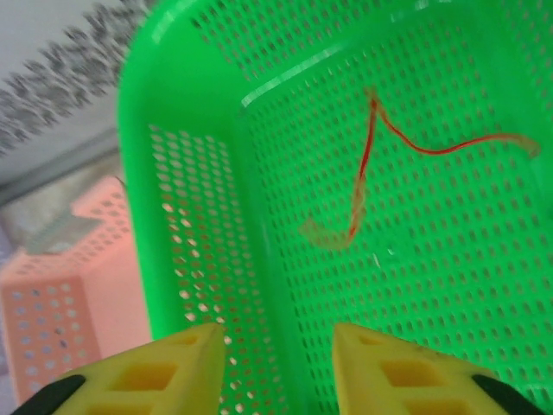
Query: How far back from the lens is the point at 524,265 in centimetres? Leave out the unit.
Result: 19
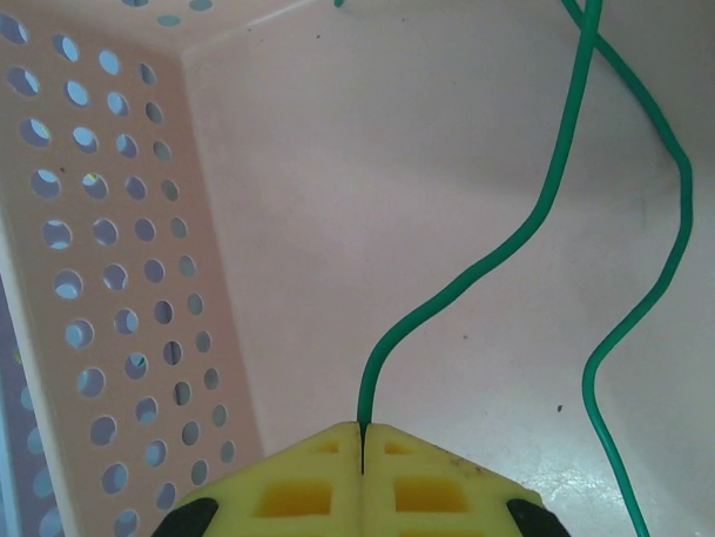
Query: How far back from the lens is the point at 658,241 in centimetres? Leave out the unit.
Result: 14
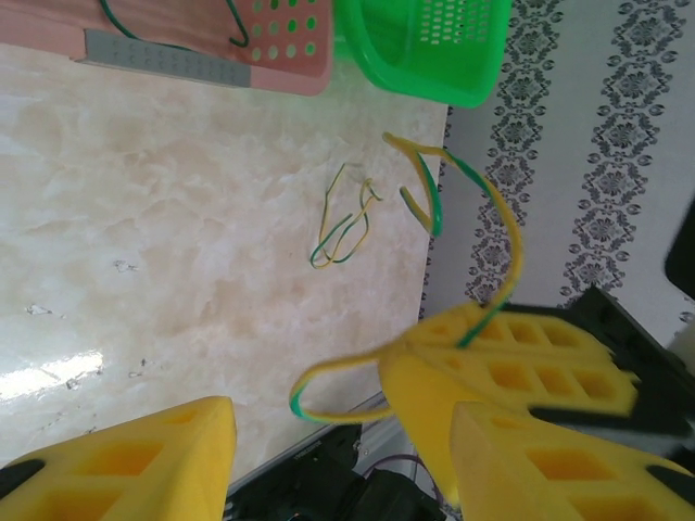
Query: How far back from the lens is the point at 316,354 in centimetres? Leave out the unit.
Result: 45
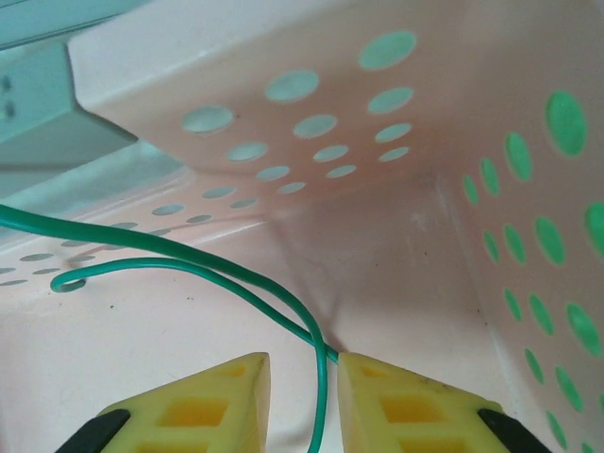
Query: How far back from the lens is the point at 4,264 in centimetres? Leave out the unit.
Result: 10
